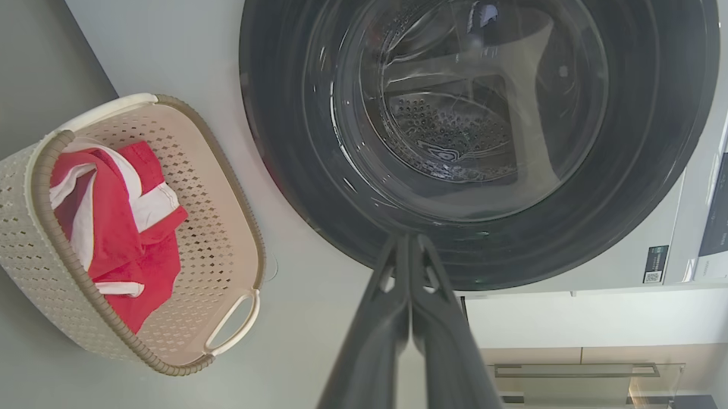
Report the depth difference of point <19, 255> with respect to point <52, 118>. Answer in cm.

-11.3 cm

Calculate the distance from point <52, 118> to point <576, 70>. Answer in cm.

53.8 cm

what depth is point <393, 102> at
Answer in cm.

43.8 cm

